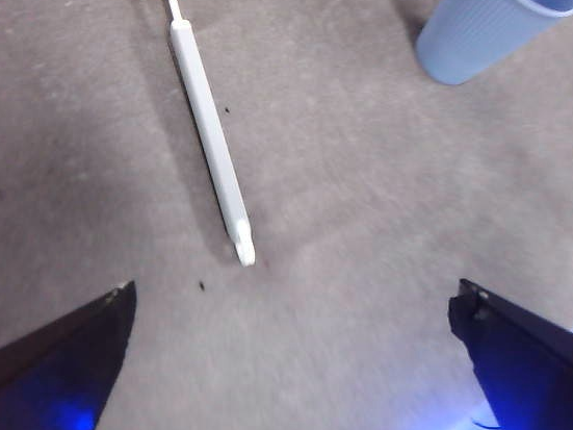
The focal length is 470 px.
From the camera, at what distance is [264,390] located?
0.082m

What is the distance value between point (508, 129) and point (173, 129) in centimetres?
28.1

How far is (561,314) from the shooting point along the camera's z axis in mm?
355

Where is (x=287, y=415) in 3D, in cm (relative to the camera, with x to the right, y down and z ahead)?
(0.1, 11.4, 27.3)

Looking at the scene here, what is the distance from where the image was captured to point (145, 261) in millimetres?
281

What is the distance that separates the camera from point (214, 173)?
0.297m

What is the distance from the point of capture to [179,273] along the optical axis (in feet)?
0.934

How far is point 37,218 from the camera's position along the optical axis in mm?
272

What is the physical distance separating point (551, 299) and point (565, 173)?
0.386 ft

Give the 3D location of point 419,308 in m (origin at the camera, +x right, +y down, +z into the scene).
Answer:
(0.091, 0.064, 0.323)

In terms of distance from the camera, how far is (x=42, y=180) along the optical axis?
279 millimetres

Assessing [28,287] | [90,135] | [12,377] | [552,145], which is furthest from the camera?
[552,145]

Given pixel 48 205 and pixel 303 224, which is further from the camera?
pixel 303 224

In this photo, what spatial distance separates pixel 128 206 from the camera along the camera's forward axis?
0.289m

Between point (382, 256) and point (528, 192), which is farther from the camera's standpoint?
point (528, 192)

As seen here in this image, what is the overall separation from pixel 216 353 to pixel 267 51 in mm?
220

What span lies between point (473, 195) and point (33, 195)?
30.6 cm

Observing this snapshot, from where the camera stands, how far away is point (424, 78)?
1.290 ft

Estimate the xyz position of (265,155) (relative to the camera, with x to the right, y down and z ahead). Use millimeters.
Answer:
(-14, -41, 327)

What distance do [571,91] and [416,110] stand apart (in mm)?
180

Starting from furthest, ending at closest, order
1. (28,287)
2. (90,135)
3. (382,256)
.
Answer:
1. (382,256)
2. (90,135)
3. (28,287)

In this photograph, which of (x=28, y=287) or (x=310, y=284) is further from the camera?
(x=310, y=284)

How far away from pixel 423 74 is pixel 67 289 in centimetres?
31.3
